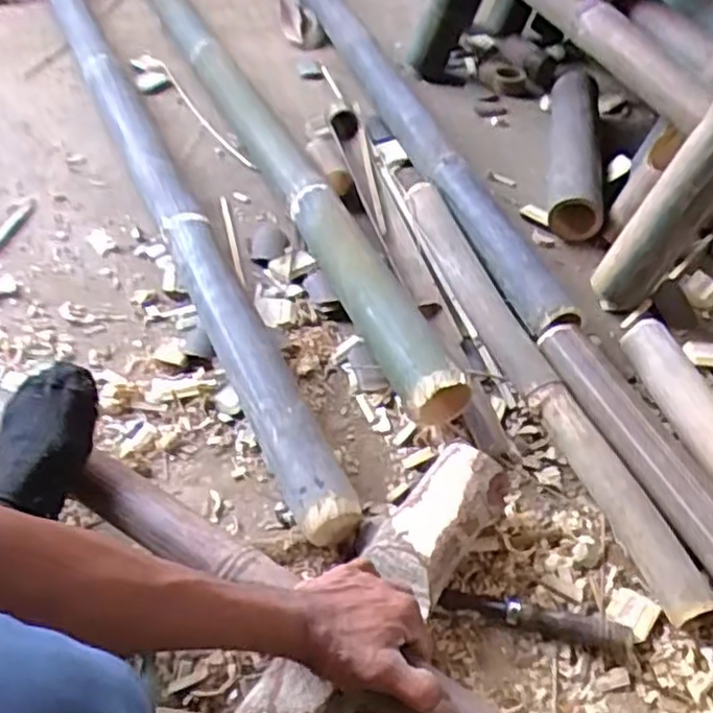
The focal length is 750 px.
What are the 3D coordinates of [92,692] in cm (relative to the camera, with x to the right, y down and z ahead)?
(-8.3, 10.5, 22.8)

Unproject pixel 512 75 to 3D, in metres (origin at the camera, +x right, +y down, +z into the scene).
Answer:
(0.257, -0.462, 1.277)

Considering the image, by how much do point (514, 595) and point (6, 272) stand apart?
73.1cm

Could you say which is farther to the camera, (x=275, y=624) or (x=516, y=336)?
(x=516, y=336)

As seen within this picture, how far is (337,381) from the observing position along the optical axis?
87.6 centimetres

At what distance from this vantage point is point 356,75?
4.174 ft

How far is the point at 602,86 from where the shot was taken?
122.9 centimetres

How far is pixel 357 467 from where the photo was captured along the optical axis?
2.620 ft

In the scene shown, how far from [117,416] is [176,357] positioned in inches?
3.85

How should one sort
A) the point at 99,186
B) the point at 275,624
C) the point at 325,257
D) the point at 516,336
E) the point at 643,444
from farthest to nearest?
the point at 99,186
the point at 325,257
the point at 516,336
the point at 643,444
the point at 275,624

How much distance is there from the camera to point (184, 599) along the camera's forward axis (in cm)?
45.3

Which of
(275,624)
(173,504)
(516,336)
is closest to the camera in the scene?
(275,624)

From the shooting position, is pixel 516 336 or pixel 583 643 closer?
pixel 583 643

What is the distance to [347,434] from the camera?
0.824m

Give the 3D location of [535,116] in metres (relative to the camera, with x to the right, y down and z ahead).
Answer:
(0.281, -0.377, 1.216)

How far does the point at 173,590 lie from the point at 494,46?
1156 mm

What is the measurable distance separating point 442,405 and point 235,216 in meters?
0.438

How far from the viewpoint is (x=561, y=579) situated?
0.701m

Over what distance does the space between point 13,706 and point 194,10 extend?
1324mm

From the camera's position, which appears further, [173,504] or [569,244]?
[569,244]

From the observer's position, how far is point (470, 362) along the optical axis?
882mm

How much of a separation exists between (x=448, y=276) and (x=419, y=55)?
0.570m

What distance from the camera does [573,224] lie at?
1.022 meters
